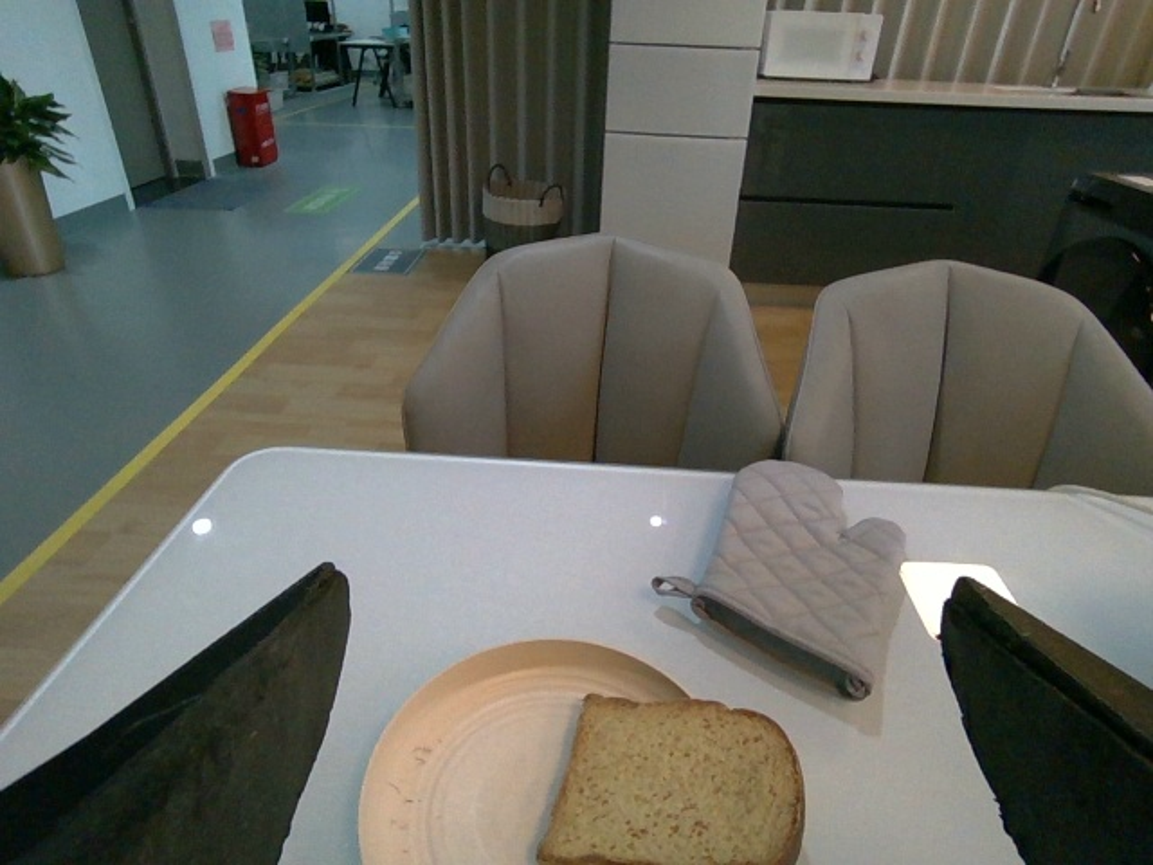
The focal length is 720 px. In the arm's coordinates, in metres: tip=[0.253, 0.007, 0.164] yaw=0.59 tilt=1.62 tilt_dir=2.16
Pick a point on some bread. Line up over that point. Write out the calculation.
Bread: at (676, 784)
Where the gripper would land: below the picture
Offset right in the picture ≈ 0.060 m
Offset up in the picture ≈ 0.196 m
Picture right, in the arm's axes = (cos(yaw), sin(yaw)) = (cos(0.59), sin(0.59)) = (0.831, 0.556)
Picture up, in the arm's axes = (-sin(yaw), cos(yaw)) = (-0.556, 0.831)
Move = offset right * picture right + offset up * picture up = 0.060 * (0.831, 0.556) + 0.196 * (-0.556, 0.831) = (-0.059, 0.196) m
Goal = tip + move = (0.253, 0.007) + (-0.059, 0.196) = (0.194, 0.203) m
Length of the move = sqrt((-0.059)^2 + 0.196^2) = 0.205 m
Lined up before the move (within 0.02 m)? 0.205 >= 0.02, so no
